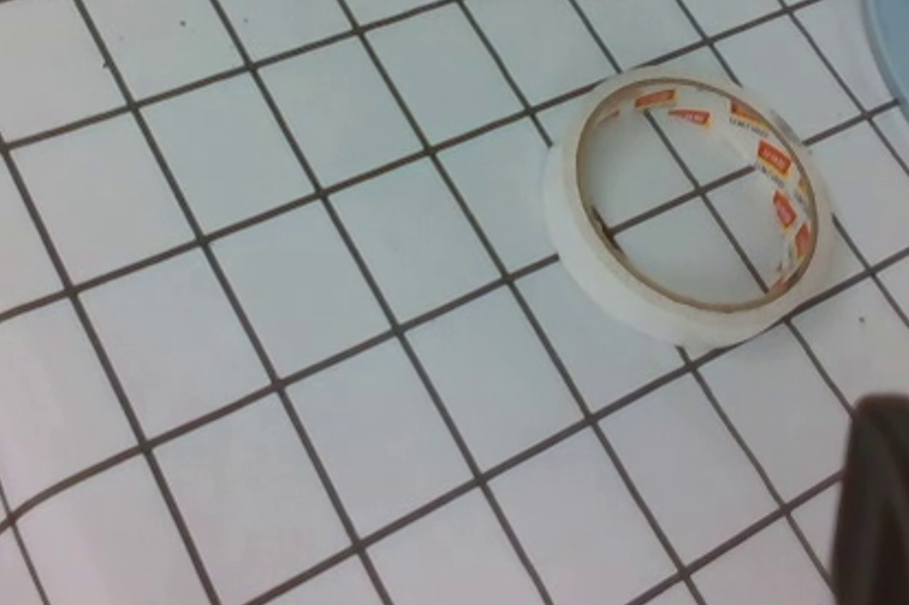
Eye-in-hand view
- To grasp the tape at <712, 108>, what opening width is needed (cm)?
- 9 cm
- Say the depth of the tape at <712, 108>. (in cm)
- 46 cm
